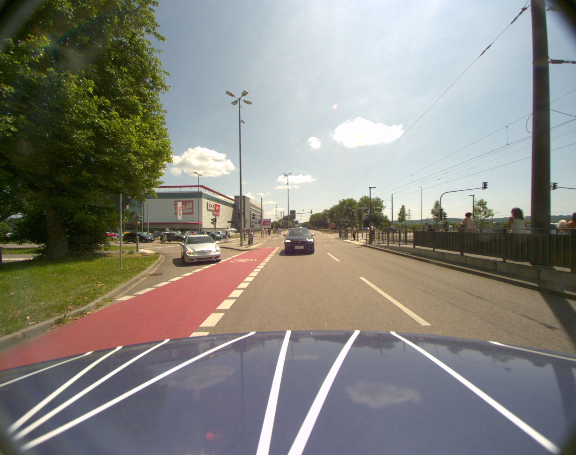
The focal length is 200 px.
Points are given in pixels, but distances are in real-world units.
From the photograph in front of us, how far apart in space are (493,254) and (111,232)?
64.2 ft

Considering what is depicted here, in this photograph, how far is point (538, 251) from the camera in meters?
4.89

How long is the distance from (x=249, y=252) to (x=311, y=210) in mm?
40104

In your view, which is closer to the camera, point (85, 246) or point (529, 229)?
point (529, 229)

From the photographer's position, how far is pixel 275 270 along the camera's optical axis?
8283 millimetres

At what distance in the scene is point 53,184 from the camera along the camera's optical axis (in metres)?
10.5

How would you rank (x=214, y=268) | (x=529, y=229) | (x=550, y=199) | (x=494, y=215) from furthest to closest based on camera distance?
(x=494, y=215), (x=214, y=268), (x=529, y=229), (x=550, y=199)

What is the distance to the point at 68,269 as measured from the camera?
325 inches

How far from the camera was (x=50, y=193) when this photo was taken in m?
10.4

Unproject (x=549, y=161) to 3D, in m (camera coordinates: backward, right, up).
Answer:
(-5.07, 6.53, 1.71)

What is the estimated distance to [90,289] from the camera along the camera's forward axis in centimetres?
563

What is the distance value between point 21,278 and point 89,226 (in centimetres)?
410

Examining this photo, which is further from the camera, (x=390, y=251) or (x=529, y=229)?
(x=390, y=251)

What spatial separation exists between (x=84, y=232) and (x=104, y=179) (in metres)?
3.29

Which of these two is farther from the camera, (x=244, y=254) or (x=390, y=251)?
(x=244, y=254)

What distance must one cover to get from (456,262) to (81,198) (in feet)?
56.1

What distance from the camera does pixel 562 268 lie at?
4.44 meters

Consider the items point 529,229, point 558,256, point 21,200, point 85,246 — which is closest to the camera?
point 558,256

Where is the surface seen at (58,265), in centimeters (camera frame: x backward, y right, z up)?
(-929, -1059, -165)

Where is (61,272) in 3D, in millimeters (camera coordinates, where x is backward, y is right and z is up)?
(-7630, -8592, -1600)

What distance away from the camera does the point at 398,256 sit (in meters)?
10.4

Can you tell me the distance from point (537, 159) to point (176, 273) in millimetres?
11954

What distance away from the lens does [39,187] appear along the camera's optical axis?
368 inches
